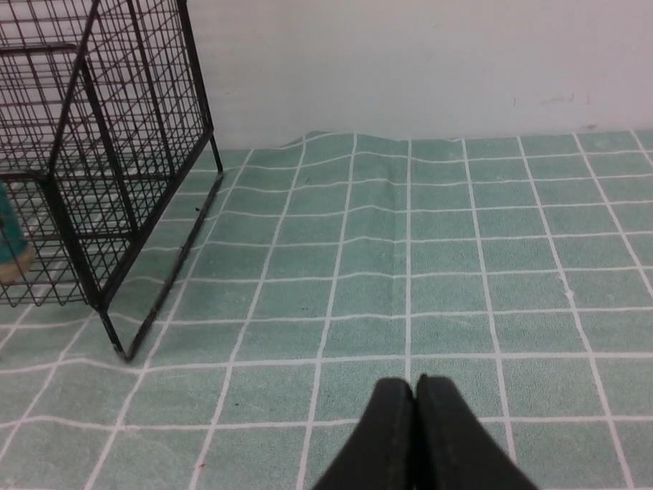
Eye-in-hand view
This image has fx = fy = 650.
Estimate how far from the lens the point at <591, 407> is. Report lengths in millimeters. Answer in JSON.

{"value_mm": 307}

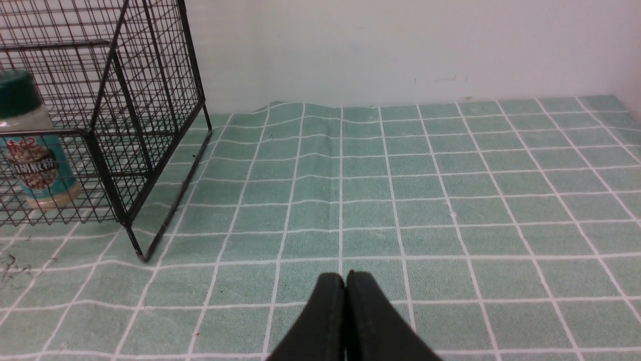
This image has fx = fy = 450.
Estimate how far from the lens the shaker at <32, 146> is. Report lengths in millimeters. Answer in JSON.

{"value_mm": 343}

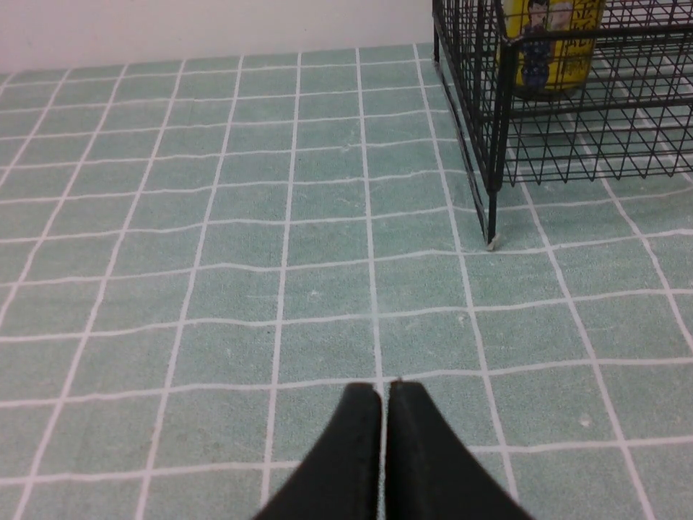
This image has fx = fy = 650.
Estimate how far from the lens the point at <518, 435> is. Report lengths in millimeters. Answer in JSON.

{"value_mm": 262}

